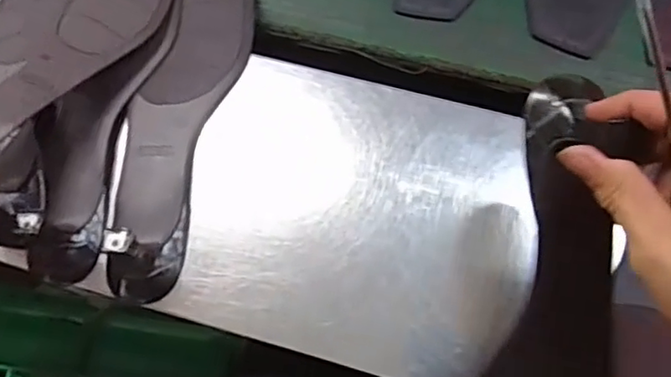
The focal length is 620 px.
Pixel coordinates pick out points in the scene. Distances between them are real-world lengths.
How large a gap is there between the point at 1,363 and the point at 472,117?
1.747 feet

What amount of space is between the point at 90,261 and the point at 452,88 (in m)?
0.29

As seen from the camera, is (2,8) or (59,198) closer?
(59,198)

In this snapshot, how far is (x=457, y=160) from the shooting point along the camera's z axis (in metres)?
0.44

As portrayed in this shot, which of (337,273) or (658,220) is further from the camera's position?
(337,273)

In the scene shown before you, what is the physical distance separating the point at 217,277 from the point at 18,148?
0.538 feet

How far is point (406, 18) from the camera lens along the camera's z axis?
49.8 cm

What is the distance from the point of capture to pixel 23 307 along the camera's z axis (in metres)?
0.70

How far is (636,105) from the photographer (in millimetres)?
257

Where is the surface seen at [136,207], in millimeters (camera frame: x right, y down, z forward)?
(-135, 11, 446)

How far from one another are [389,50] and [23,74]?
0.27 m

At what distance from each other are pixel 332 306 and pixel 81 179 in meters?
0.20

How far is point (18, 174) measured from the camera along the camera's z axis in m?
0.45

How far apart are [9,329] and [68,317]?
0.186ft

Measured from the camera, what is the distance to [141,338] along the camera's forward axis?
672 millimetres

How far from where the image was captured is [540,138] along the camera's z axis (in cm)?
30.7

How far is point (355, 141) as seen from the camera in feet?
1.48

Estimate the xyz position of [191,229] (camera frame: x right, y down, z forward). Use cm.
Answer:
(-9.9, 2.7, 44.8)

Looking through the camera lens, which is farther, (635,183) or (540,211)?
(540,211)

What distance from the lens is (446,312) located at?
1.341 feet

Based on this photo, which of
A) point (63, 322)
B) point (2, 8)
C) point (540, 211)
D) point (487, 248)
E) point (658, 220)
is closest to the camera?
point (658, 220)

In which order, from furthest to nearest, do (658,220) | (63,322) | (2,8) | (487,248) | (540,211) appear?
(63,322)
(2,8)
(487,248)
(540,211)
(658,220)

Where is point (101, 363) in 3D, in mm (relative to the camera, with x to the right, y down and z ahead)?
(-228, 170, 663)
